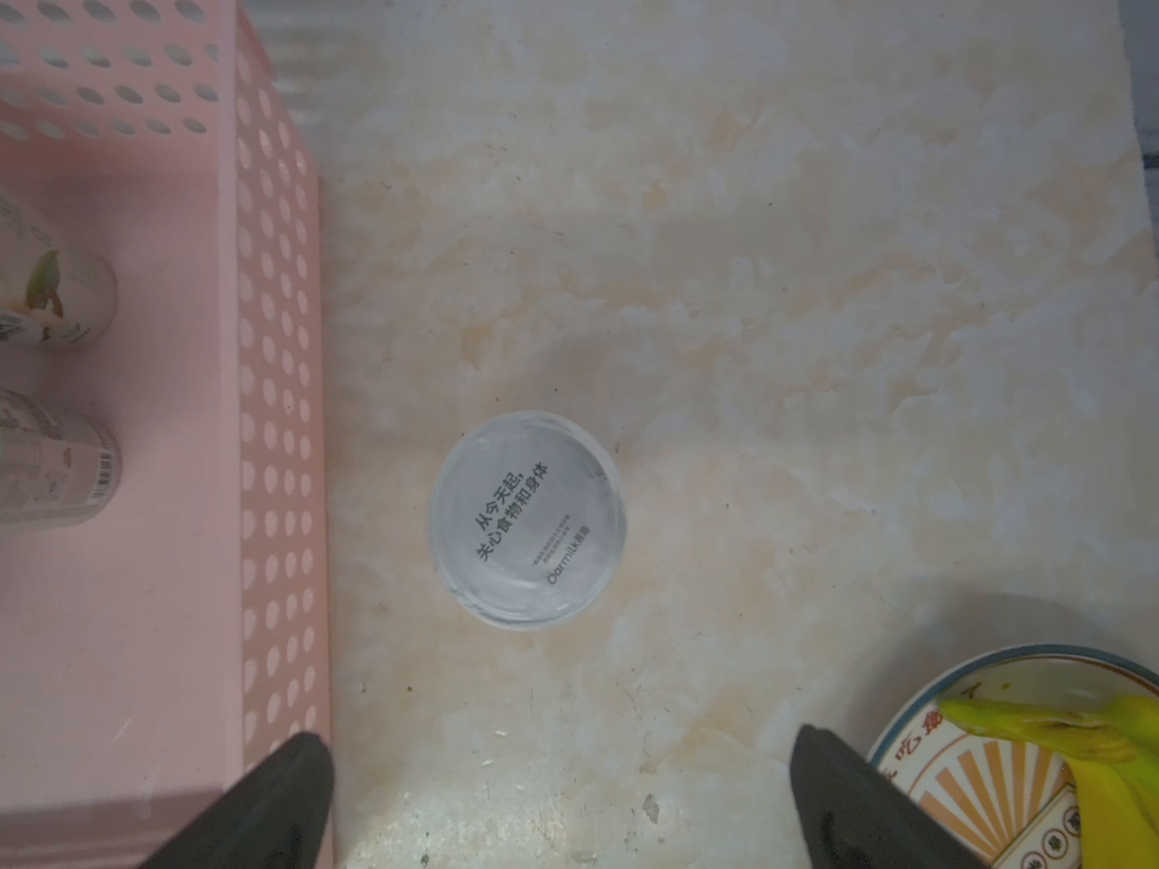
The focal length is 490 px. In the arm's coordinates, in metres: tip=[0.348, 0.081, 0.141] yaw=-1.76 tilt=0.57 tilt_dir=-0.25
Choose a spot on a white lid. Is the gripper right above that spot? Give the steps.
White lid: pixel (527, 520)
Where the gripper would land: (556, 610)
Offset right in the image ≈ -0.011 m
Offset up in the image ≈ 0.039 m
Image right, in the arm's axes = (cos(yaw), sin(yaw)) = (cos(-1.76), sin(-1.76)) = (-0.188, -0.982)
Image up, in the arm's axes = (-sin(yaw), cos(yaw)) = (0.982, -0.188)
Move = offset right * image right + offset up * image up = -0.011 * (-0.188, -0.982) + 0.039 * (0.982, -0.188) = (0.040, 0.003) m
Goal = tip + move = (0.348, 0.081) + (0.040, 0.003) = (0.388, 0.084) m
Distance to move = sqrt(0.040^2 + 0.003^2) = 0.040 m
Lined up (within 0.02 m)? 0.040 >= 0.02, so no
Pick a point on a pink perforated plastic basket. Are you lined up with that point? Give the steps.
Pink perforated plastic basket: pixel (136, 631)
Where the gripper would land: (556, 610)
Offset right in the image ≈ -0.182 m
Offset up in the image ≈ -0.007 m
Image right, in the arm's axes = (cos(yaw), sin(yaw)) = (cos(-1.76), sin(-1.76)) = (-0.188, -0.982)
Image up, in the arm's axes = (-sin(yaw), cos(yaw)) = (0.982, -0.188)
Move = offset right * image right + offset up * image up = -0.182 * (-0.188, -0.982) + (-0.007) * (0.982, -0.188) = (0.027, 0.180) m
Goal = tip + move = (0.348, 0.081) + (0.027, 0.180) = (0.375, 0.261) m
Distance to move = sqrt(0.027^2 + 0.180^2) = 0.182 m
Lined up (within 0.02 m)? 0.182 >= 0.02, so no
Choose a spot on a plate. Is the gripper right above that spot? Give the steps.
Plate: pixel (996, 788)
Where the gripper would land: (556, 610)
Offset right in the image ≈ 0.200 m
Offset up in the image ≈ -0.073 m
Image right, in the arm's axes = (cos(yaw), sin(yaw)) = (cos(-1.76), sin(-1.76)) = (-0.188, -0.982)
Image up, in the arm's axes = (-sin(yaw), cos(yaw)) = (0.982, -0.188)
Move = offset right * image right + offset up * image up = 0.200 * (-0.188, -0.982) + (-0.073) * (0.982, -0.188) = (-0.109, -0.183) m
Goal = tip + move = (0.348, 0.081) + (-0.109, -0.183) = (0.239, -0.102) m
Distance to move = sqrt((-0.109)^2 + (-0.183)^2) = 0.213 m
Lined up (within 0.02 m)? 0.213 >= 0.02, so no
